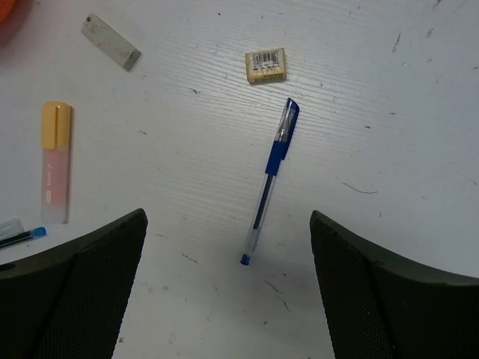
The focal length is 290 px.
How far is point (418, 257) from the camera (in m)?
0.24
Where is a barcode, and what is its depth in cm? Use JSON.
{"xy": [268, 59], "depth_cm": 23.6}
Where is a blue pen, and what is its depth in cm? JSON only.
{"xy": [281, 142], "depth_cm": 24.6}
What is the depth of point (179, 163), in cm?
27.0
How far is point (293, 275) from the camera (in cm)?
26.2
